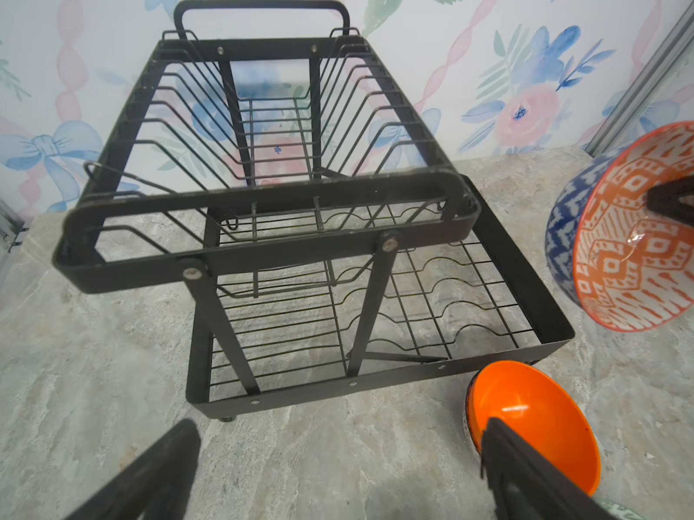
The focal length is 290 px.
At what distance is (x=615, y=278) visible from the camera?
0.217m

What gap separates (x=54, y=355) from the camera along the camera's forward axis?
33.7cm

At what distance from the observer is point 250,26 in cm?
39.1

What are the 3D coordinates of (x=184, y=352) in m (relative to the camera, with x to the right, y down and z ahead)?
(-0.200, 0.106, 0.352)

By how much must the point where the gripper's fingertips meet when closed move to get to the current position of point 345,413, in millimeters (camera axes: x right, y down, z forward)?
(1, 109, 232)

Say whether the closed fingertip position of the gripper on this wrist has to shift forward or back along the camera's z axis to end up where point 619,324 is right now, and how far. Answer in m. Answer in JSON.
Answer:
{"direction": "forward", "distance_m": 0.097}

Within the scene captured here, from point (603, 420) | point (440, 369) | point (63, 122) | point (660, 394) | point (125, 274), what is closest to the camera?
point (125, 274)

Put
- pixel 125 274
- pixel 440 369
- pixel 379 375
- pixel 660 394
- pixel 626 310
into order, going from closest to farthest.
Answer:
pixel 125 274, pixel 626 310, pixel 379 375, pixel 440 369, pixel 660 394

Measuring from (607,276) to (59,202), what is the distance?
0.728m

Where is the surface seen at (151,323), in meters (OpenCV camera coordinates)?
(-0.253, 0.078, 0.369)

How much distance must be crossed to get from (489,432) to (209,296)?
5.27 inches

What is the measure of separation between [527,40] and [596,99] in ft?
0.837

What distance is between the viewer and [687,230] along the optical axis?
200mm

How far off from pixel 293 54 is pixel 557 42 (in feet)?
1.616

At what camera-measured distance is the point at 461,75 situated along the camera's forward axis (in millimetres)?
517

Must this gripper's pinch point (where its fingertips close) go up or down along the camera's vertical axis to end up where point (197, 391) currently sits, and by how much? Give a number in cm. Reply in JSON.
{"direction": "down", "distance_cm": 6.8}

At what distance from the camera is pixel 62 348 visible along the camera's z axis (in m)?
0.343

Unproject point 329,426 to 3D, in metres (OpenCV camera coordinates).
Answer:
(-0.019, 0.171, 0.316)

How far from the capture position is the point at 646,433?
1.108ft

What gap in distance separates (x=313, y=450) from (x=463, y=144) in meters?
0.593

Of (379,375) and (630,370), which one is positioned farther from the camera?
(630,370)

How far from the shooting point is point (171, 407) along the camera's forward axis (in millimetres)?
314

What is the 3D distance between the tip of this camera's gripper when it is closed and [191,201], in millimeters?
96

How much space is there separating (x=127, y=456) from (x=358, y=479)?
23.5 centimetres

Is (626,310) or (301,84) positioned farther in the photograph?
(301,84)

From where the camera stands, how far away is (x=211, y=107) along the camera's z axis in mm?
445
